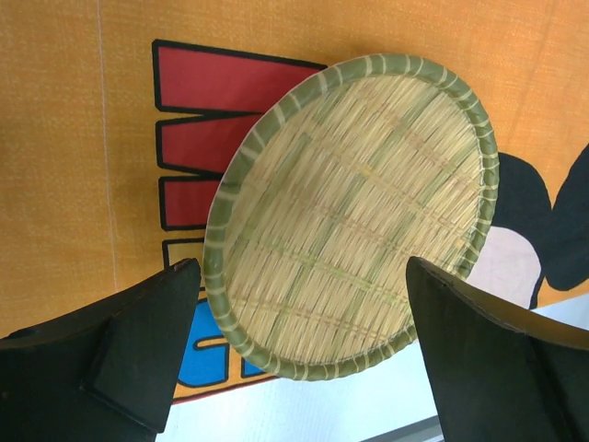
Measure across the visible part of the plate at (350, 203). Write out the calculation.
Physical span: about 17.4 cm
Edges: (237, 351), (459, 79)
Apparent span = sqrt((459 - 237)^2 + (351 - 79)^2) = 351 px
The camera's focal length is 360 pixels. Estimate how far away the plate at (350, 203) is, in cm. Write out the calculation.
Distance = focal length * physical span / apparent span = 360 * 17.4 / 351 = 17.8 cm
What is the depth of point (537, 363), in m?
0.065
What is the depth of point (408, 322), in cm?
23.3
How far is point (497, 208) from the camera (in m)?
0.254
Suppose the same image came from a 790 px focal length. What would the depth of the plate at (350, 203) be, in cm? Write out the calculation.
Distance = focal length * physical span / apparent span = 790 * 17.4 / 351 = 39.2 cm
